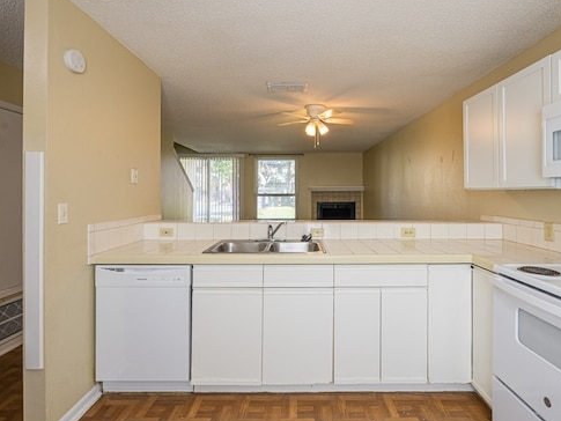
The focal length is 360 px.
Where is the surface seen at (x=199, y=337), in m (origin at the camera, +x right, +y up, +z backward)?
(-0.46, -0.73, -2.16)

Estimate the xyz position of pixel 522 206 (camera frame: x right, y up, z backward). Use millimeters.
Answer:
(1661, 28, -2364)

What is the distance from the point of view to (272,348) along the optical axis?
2.13m

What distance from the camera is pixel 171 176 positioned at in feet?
17.9

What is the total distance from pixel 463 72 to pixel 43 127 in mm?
2783

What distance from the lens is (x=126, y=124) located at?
2.62 m

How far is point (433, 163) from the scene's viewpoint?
3.96 m

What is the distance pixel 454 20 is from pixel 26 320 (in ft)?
8.77

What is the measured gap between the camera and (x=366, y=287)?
82.1 inches

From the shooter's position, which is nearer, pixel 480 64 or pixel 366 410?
pixel 366 410

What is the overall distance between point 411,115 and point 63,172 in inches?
142

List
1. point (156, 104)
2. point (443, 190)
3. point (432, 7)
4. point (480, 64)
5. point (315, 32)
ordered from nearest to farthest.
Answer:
1. point (432, 7)
2. point (315, 32)
3. point (480, 64)
4. point (156, 104)
5. point (443, 190)

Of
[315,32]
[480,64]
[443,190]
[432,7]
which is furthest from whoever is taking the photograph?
[443,190]

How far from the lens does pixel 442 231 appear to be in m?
2.65

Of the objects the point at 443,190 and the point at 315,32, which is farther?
the point at 443,190

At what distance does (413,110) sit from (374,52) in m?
1.77

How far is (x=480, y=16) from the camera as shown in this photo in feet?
6.30

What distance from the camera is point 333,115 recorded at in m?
4.20

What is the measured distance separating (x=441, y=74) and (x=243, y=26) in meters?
1.64

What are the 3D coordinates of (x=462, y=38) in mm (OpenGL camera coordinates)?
(1133, 1070, -2183)

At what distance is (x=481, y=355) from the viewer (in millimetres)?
1952

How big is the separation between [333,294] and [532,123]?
4.69 feet

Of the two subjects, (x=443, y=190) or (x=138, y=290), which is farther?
(x=443, y=190)
